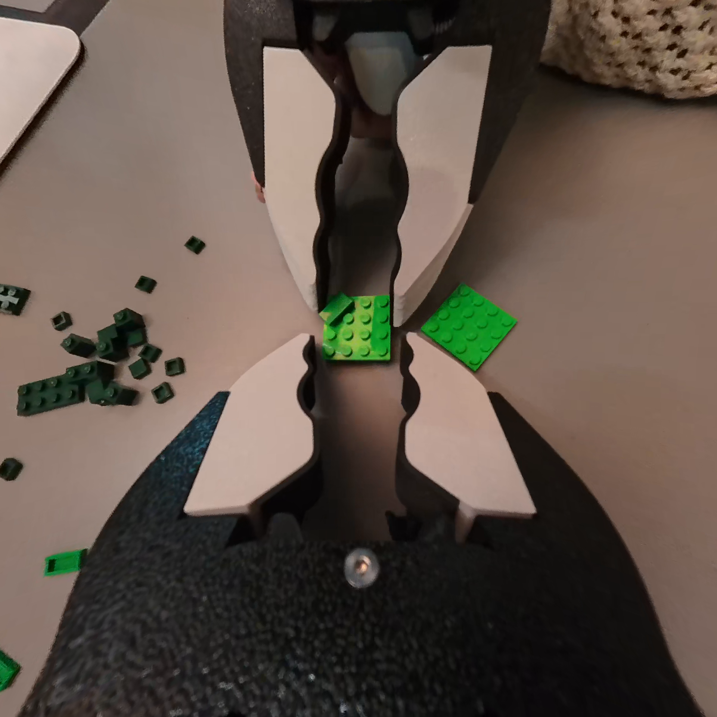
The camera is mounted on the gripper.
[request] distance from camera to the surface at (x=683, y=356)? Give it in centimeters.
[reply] 13.4 cm
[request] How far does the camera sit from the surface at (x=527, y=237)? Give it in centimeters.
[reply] 15.5 cm
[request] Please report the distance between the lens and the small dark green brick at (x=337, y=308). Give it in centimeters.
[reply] 14.3 cm
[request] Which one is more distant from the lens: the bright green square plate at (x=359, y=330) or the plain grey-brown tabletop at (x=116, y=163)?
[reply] the plain grey-brown tabletop
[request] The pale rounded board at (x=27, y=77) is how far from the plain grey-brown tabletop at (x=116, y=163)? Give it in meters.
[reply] 0.112 m
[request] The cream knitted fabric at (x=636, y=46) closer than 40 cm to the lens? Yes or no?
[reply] yes
